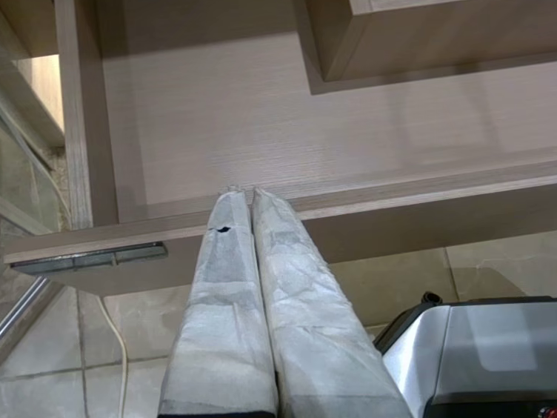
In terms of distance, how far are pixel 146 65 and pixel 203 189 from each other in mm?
154

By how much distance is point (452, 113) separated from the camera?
1.784ft

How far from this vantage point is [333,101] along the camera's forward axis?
0.529m

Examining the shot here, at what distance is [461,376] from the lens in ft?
1.596

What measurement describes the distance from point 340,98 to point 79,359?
48.4cm

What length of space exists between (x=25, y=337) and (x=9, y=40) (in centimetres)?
39.7

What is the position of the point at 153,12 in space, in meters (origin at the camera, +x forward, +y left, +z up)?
(0.528, 0.142, 0.220)

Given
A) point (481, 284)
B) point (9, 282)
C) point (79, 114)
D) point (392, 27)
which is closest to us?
point (79, 114)

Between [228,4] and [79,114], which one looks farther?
[228,4]

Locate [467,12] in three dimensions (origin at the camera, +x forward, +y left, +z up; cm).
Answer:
(46.8, -16.5, 17.6)

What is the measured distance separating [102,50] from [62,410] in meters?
0.471

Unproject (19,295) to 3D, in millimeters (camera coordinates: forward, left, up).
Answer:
(608, 356, -118)

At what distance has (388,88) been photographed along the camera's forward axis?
1.775 feet

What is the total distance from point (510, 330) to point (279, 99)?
325 millimetres

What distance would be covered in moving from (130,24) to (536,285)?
683 mm

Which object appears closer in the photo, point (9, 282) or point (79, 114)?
point (79, 114)

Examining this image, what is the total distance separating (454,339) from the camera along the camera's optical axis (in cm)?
49.1

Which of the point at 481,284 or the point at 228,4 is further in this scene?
the point at 481,284

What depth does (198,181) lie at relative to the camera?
485 mm

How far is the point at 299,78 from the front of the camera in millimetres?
531

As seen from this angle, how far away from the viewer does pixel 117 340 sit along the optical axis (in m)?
0.649

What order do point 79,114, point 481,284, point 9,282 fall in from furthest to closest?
point 481,284
point 9,282
point 79,114

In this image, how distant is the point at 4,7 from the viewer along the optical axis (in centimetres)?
46.5
